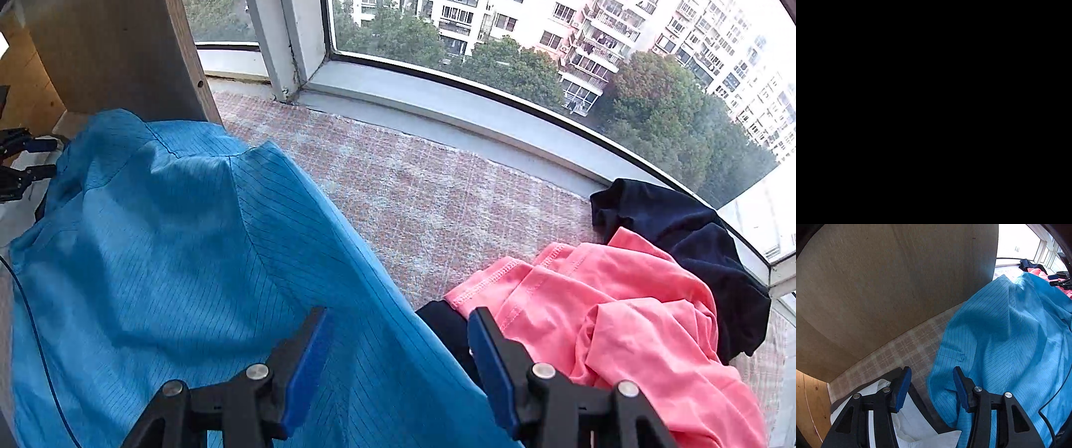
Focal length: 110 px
the brown wooden panel seen at <891, 275> or the checked mat seen at <906, 351> nearer to camera the brown wooden panel
ok so the point at <976, 306> and the point at <891, 403>, which one is further away from the camera in this shot the point at <976, 306>
In this picture, how far from the camera is the point at <912, 360>? 0.204 metres
how far away is the brown wooden panel seen at <891, 275> from the point at <891, 403> 0.141 metres
Report the depth value at the point at <908, 336>. 0.223 metres
Identify the one closer to the camera: the point at <869, 374> or the point at <844, 312>. the point at <844, 312>
What's the camera's distance to the point at <887, 338>? 0.208 metres
